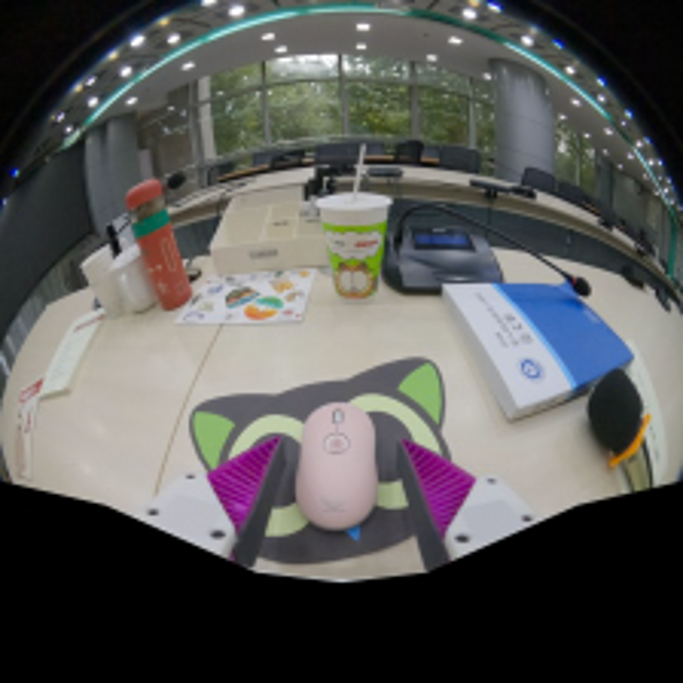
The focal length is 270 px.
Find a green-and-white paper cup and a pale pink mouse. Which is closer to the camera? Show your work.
Green-and-white paper cup: at (355, 245), depth ~ 29.4 cm
Pale pink mouse: at (336, 464), depth ~ 16.6 cm
Comparison: 16.6 < 29.4
Closer: pale pink mouse
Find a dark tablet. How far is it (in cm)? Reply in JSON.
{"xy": [446, 251], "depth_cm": 38.2}
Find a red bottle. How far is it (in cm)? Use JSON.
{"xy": [157, 242], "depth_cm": 30.9}
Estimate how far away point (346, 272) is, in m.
0.323
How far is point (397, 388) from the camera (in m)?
0.250
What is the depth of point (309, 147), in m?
3.794
